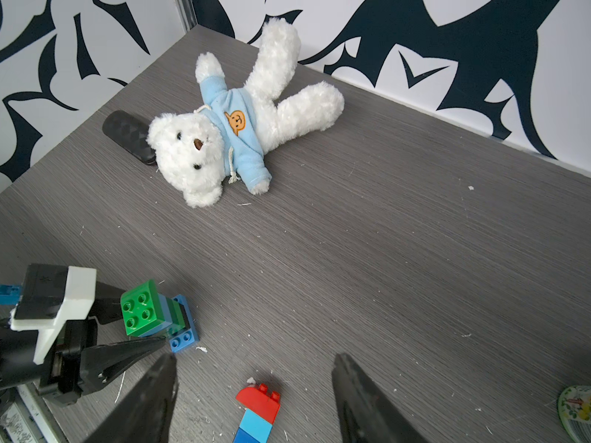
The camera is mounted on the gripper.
<question>Which one is closer to the lens, the orange badge at x=236, y=122 or the surface at x=191, y=402, in this image?</question>
<answer>the surface at x=191, y=402</answer>
<question>Checking: how far is the surface at x=215, y=299 from my camera right now? Report lengths in millimetres.</question>
<answer>347 millimetres</answer>
<question>How much distance separates the camera from the surface at x=112, y=240? Report lengths in millimetres.</question>
<answer>383 millimetres</answer>
<question>What's the distance between the surface at x=403, y=245 and the surface at x=92, y=348? Report lengths in millimetres.</question>
<answer>399 millimetres</answer>
<question>Along the optical axis, what's the offset from the surface at x=92, y=348 to the surface at x=104, y=190? Report lengths in millimetres.</question>
<answer>215 millimetres</answer>
<question>Is the surface at x=41, y=343 nearer to the camera than the surface at x=403, y=245, or the other way round?</question>
<answer>the surface at x=41, y=343</answer>
